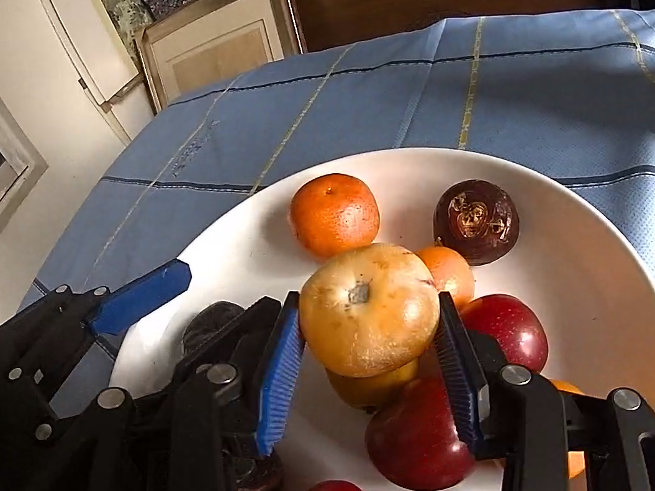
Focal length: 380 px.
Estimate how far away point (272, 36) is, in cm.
97.2
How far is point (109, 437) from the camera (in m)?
0.051
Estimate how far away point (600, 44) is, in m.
0.285
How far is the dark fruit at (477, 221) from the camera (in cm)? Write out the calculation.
Actual size ≈ 4.1 cm
Opposite edges: (440, 197), (514, 245)
Size in pixels = √((514 - 440)² + (245 - 197)²) = 88 px
Distance from the camera = focal length · actual size / size in pixels = 380 · 4.1 / 88 = 17.7 cm
